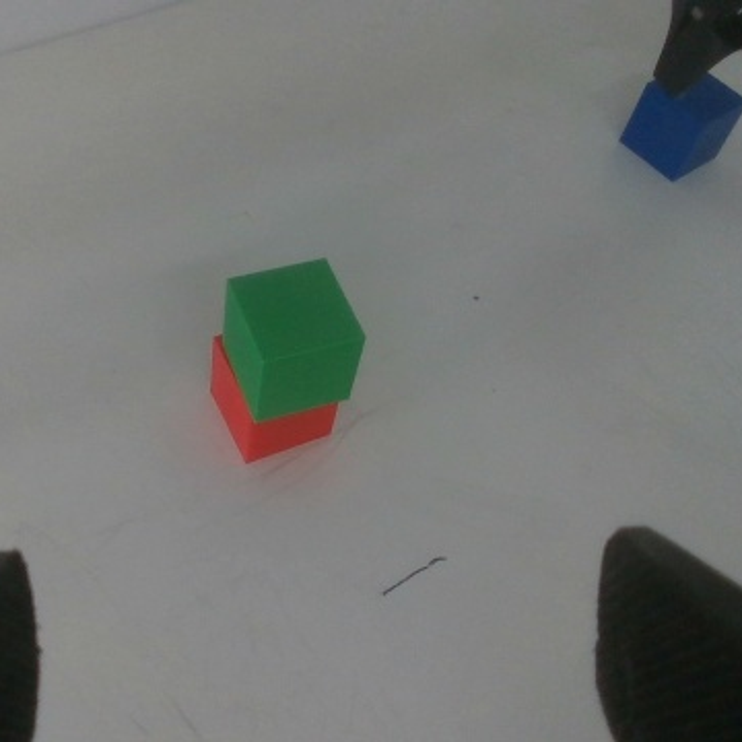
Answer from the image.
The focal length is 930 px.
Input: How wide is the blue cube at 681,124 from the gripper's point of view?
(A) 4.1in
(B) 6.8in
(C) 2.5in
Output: C
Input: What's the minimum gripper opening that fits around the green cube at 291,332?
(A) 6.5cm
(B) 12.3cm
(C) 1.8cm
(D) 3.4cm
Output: A
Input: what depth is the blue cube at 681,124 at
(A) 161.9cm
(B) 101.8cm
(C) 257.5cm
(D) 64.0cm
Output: D
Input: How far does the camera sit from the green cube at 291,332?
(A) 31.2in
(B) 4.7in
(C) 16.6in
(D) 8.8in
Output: C
